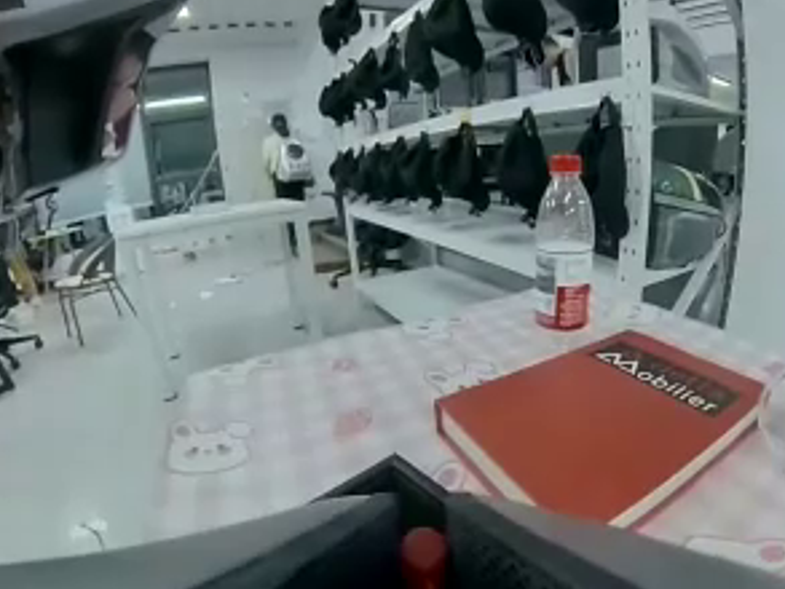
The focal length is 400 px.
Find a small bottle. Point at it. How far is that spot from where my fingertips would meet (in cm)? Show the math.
Where the fingertips would meet: at (399, 487), depth ≈ 10.7 cm
Small bottle: at (563, 215), depth ≈ 41.7 cm
Forward = object depth - fingertip depth = 41.7 - 10.7 = 31.0 cm
Right of the fingertips ≈ 15.7 cm
Down from the fingertips ≈ -14.1 cm
Total distance = √(forward² + right² + down²) = √(31.0² + 15.7² + (-14.1)²) = 37.5 cm
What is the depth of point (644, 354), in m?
0.376
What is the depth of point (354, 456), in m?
0.324
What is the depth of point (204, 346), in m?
2.299
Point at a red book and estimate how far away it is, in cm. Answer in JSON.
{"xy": [598, 429], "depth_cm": 28.3}
